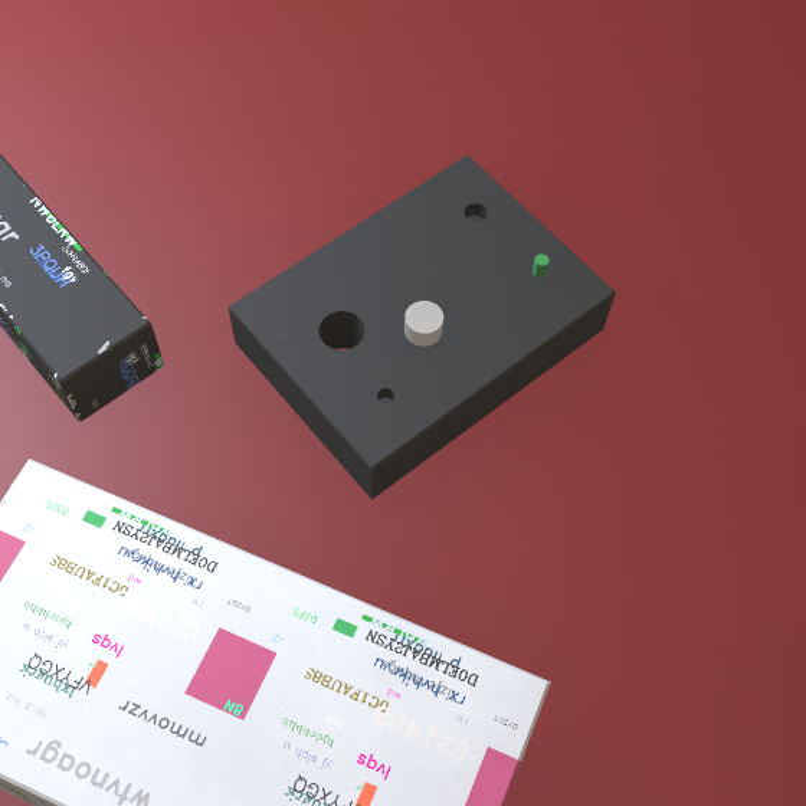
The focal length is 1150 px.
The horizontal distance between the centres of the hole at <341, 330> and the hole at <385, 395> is 27 mm.
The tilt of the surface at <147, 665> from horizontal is 0 degrees.
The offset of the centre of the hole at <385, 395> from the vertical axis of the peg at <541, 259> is 67 mm.
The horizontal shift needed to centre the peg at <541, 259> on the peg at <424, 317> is 43 mm.
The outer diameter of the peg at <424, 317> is 12 mm.
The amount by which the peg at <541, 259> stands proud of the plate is 7 mm.
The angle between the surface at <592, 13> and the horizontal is 0 degrees.
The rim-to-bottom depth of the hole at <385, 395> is 6 mm.
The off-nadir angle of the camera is 29 degrees.
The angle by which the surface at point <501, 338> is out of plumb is 90 degrees.
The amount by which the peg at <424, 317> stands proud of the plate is 7 mm.
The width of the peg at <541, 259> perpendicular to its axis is 4 mm.
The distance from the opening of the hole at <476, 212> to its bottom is 6 mm.
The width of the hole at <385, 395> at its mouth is 5 mm.
